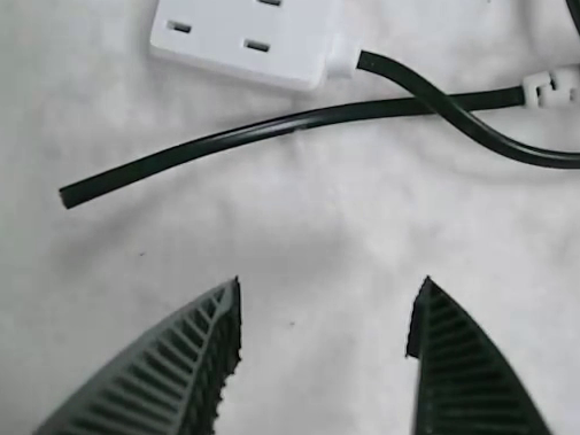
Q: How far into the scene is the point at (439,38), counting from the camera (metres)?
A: 0.146 metres from the camera.
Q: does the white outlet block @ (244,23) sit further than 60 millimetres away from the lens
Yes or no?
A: Yes.
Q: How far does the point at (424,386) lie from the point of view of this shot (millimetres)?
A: Roughly 89 millimetres from the viewpoint.
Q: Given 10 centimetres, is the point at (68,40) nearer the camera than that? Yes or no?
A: No.
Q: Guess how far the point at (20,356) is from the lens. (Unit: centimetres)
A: 16.6 centimetres or so.
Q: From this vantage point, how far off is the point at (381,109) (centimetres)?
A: Close to 14.4 centimetres.
